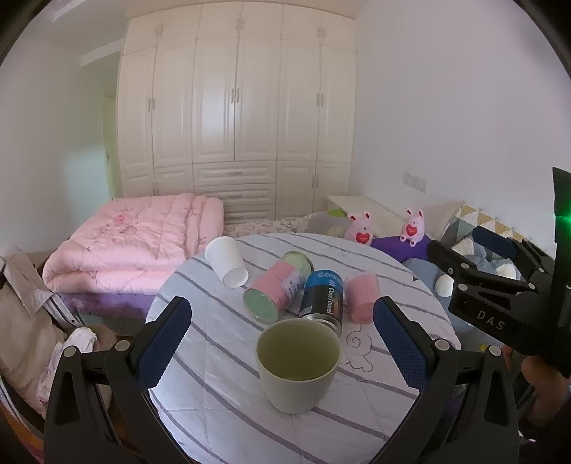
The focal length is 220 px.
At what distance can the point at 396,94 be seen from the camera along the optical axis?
1268 millimetres

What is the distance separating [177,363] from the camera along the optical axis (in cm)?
23.5

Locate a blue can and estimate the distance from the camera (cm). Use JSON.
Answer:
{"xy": [323, 296], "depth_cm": 29.8}

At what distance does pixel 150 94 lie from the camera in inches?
56.57

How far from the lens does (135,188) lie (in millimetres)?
1772

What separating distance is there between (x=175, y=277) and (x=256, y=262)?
178 millimetres

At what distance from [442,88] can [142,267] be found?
6.169ft

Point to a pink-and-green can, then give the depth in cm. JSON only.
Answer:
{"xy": [276, 291], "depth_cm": 31.3}

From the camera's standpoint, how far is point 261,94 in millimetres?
1686

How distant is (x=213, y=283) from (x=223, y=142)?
173.7 cm

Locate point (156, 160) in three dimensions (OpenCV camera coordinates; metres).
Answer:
(-1.159, -0.693, 1.727)

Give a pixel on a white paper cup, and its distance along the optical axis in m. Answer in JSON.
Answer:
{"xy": [228, 260], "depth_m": 0.387}

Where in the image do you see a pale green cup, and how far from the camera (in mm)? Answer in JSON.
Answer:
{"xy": [298, 360], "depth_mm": 226}

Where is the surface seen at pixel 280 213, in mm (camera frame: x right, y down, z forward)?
(-1, -215, 2216)

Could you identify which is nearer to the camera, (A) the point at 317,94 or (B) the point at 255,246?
(B) the point at 255,246

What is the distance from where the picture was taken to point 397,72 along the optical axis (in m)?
1.17

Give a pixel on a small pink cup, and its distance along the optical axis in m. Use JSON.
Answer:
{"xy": [362, 298], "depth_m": 0.311}

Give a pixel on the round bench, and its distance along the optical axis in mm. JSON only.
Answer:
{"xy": [200, 385], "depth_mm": 211}

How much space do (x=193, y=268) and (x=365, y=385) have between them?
388 millimetres

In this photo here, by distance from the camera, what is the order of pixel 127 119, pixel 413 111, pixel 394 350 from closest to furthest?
pixel 394 350, pixel 413 111, pixel 127 119

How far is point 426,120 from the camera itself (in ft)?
3.50

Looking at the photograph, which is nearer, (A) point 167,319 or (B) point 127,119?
(A) point 167,319

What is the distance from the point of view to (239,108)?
5.617ft
